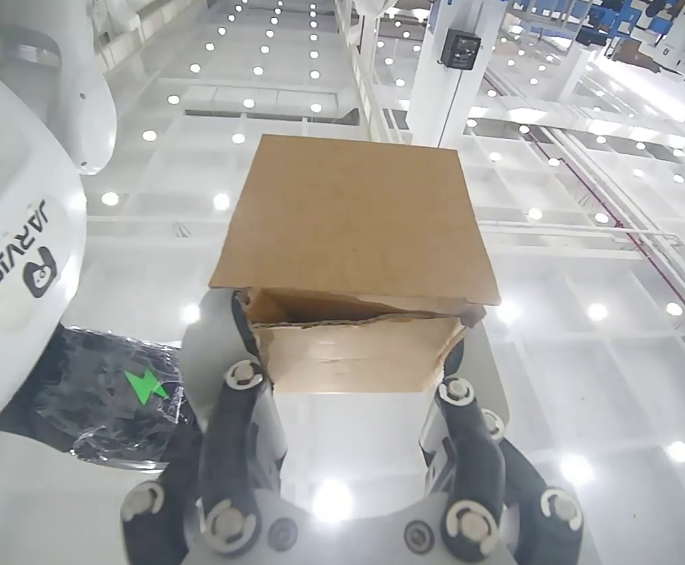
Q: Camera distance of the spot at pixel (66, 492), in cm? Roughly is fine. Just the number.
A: 328
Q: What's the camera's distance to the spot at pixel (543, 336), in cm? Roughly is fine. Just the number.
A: 552
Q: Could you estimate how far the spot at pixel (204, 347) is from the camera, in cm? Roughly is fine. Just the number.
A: 9
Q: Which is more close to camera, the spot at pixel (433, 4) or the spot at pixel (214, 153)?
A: spot at pixel (433, 4)
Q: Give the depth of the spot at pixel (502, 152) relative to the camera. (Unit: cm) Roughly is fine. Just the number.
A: 800
